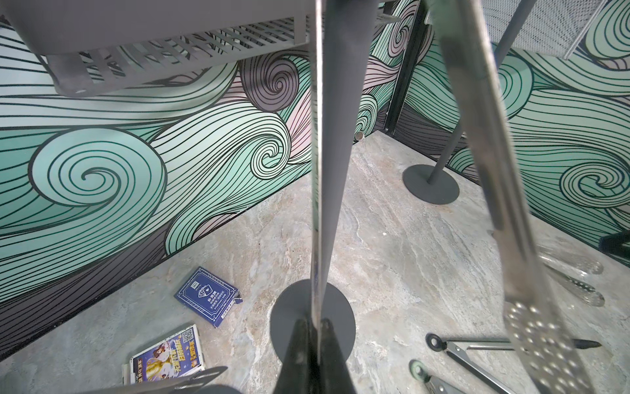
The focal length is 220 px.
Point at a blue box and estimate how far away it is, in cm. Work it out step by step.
Position in the image: (206, 294)
Opposite edges: (188, 279), (229, 310)
Span in pixels = √((229 - 188)² + (310 - 279)²) = 51 px
Actual span ≈ 9.4 cm
Distance from the camera = focal length × actual span / span in pixels = 220 × 9.4 / 51 = 40.5 cm
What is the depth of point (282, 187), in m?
0.60
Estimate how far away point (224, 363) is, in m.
0.33
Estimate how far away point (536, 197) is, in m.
0.57
